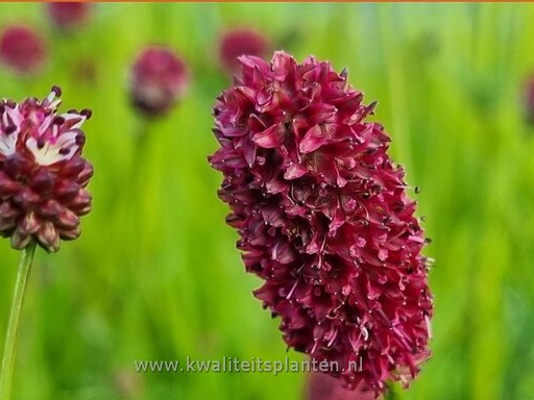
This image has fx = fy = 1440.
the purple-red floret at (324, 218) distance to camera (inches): 5
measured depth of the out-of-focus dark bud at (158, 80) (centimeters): 21
